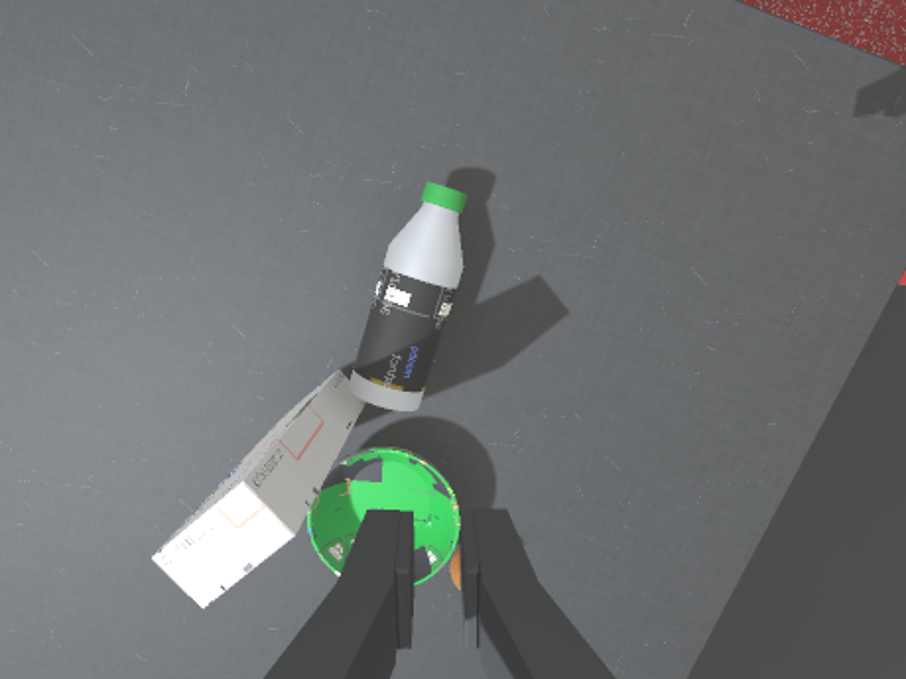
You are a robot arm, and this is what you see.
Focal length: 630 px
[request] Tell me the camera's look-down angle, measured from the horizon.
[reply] 80 deg
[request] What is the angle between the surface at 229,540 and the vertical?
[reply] 90 deg
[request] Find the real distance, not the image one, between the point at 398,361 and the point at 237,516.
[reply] 187 mm
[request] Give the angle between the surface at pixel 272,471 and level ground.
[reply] 90 deg
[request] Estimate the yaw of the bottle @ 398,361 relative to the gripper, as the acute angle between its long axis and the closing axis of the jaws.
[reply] 72 deg
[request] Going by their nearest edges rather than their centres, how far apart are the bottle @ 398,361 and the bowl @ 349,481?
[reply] 31 mm
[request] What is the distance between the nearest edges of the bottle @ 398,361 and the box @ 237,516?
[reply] 5 mm
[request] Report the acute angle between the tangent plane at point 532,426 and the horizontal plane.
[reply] 0 deg
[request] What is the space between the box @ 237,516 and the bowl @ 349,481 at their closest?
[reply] 16 mm
